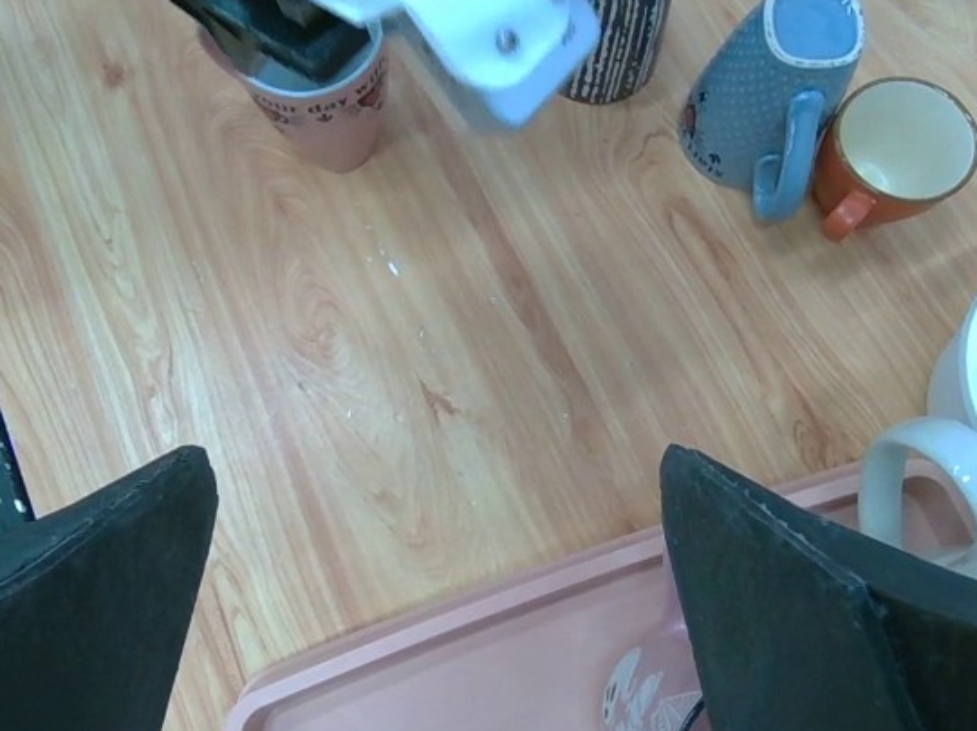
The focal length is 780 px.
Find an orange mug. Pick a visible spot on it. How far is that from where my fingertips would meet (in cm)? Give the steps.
Where the fingertips would meet: at (409, 468), depth ≈ 14.9 cm
Orange mug: at (896, 145), depth ≈ 35.2 cm
Ahead = object depth − fingertip depth = 35.2 − 14.9 = 20.3 cm
Right of the fingertips ≈ 21.5 cm
Down from the fingertips ≈ -12.3 cm
Total distance = √(ahead² + right² + down²) = √(20.3² + 21.5² + (-12.3)²) = 32.0 cm
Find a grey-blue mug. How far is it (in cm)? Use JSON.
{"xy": [766, 73], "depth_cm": 33.6}
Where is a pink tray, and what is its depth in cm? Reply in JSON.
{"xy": [477, 713], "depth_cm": 33.8}
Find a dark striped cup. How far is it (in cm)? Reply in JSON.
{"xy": [631, 18], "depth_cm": 36.3}
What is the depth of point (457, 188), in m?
0.412
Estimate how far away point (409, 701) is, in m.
0.340
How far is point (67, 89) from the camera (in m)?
0.433
